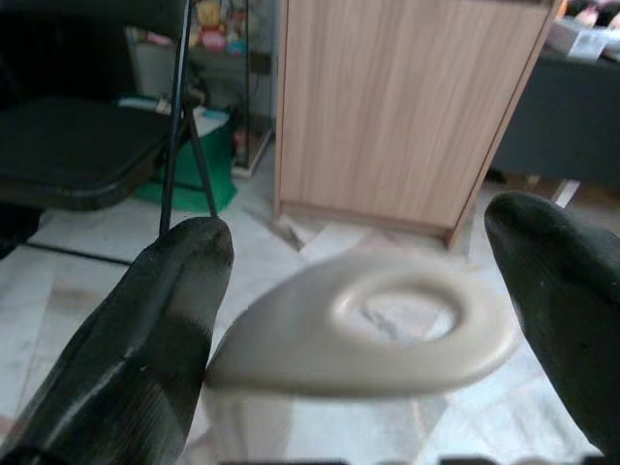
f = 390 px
[request] Can you tell me which is farther away, the point at 172,258 or the point at 443,23?
[reply] the point at 443,23
[request] what depth is the point at 328,159 at
A rough figure will do. Spell it out.
[reply] one thousand fifty-four millimetres
[request] So how far away from us is the point at 591,419 in this picture? A rough figure will do. Spell it out.
[reply] sixty-eight millimetres
[request] Check which of the point at 434,228 and the point at 504,81 is farther from the camera.
[reply] the point at 434,228
[request] What distance is the point at 304,122 from the camera at? A rough figure will do. Spell it out.
[reply] nine hundred ninety-eight millimetres
[request] Quick check: how far is the point at 443,23 from the point at 172,258? A rough figure will do. Spell it out.
[reply] nine hundred fifteen millimetres
